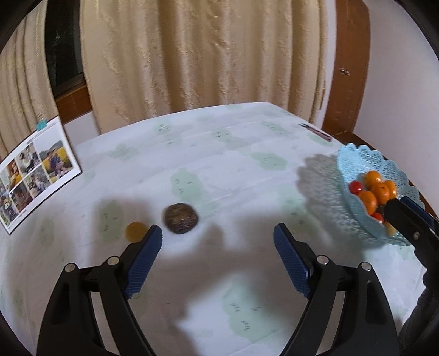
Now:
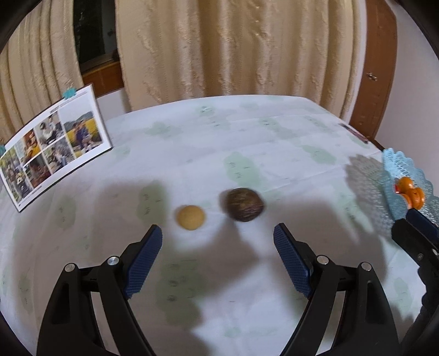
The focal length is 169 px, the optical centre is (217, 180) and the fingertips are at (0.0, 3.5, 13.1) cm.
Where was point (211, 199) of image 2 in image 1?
[156, 215]
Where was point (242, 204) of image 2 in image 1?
[174, 219]
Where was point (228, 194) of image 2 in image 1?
[167, 210]
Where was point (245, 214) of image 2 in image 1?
[179, 228]
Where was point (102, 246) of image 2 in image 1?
[75, 260]
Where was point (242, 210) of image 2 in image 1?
[175, 224]
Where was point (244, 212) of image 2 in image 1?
[177, 226]
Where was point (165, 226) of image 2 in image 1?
[119, 239]
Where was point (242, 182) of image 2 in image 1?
[184, 197]
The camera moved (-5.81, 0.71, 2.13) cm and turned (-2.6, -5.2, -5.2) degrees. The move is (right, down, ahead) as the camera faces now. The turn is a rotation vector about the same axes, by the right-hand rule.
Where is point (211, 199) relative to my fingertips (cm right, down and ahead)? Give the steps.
Same point in image 1: (156, 215)
Lens distortion: too large to triangulate
Estimated depth ≈ 19.4 cm
Right of the camera = (x − centre x) × depth / focal length = (211 − 217) × 19.4 / 169 = -0.7 cm
Down from the camera = (y − centre y) × depth / focal length = (199 − 180) × 19.4 / 169 = 2.2 cm
Offset = (right, down, depth) − fingertips = (-0.7, 2.2, 19.4) − (0.0, 3.5, 13.1) = (-0.7, -1.3, 6.3) cm
Between the fingers? no
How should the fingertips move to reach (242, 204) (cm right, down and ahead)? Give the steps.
Same point in image 1: (174, 219)
Lens distortion: small
Without the rotation = (174, 219) rotated by (2.6, 5.2, 5.2) degrees = (187, 207)
Disparity in x = 187 − 242 = -55 px
Pixels from centre = 187 − 217 = -30 px
Depth = (focal length × move right − pixels from centre × move ahead) / disparity = (169 × (-5.81) − (-30) × 2.13) / (-55) = (-981.89 − (-63.9)) / (-55) = -917.99 / (-55) = 16.7 cm
Right of the camera = (x − centre x) × depth / focal length = (242 − 217) × 16.7 / 169 = 2.5 cm
Down from the camera = (y − centre y) × depth / focal length = (204 − 180) × 16.7 / 169 = 2.4 cm
Offset = (right, down, depth) − fingertips = (2.5, 2.4, 16.7) − (0.0, 3.5, 13.1) = (2.5, -1.1, 3.6) cm
Between the fingers? no
